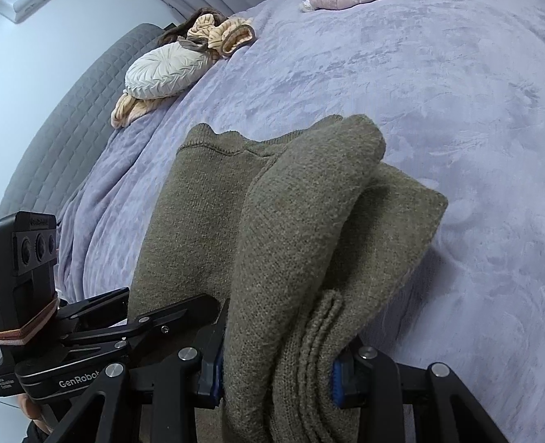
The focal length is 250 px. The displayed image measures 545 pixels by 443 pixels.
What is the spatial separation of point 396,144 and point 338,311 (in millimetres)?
178

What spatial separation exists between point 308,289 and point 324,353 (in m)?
0.024

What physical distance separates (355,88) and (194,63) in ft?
2.284

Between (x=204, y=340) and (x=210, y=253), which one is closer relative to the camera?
(x=204, y=340)

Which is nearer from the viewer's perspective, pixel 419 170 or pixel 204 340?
pixel 204 340

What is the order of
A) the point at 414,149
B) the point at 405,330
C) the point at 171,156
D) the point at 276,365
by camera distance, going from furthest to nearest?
1. the point at 171,156
2. the point at 414,149
3. the point at 405,330
4. the point at 276,365

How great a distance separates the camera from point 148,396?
0.062 meters

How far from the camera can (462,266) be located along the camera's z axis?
12.5 centimetres

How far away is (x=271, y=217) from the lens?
9.3 centimetres

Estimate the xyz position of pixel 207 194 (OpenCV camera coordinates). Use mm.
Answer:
(-48, -21, 182)

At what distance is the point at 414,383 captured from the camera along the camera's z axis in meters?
0.061

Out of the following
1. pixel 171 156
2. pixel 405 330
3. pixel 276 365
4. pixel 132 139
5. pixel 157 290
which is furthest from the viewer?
pixel 132 139

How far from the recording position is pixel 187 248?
0.542 ft

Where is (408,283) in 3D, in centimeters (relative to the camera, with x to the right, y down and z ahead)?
(8.8, 3.9, 14.3)

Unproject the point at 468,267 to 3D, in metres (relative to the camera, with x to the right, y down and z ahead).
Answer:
(0.125, 0.026, 0.122)

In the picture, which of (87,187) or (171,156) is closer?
(171,156)

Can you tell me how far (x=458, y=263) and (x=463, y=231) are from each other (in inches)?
0.95

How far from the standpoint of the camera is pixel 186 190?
18.5 cm

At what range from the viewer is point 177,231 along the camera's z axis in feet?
0.561

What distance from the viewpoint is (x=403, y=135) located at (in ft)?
0.654

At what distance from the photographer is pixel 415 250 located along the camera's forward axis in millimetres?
87

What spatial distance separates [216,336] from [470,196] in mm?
186

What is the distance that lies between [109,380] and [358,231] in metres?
0.110
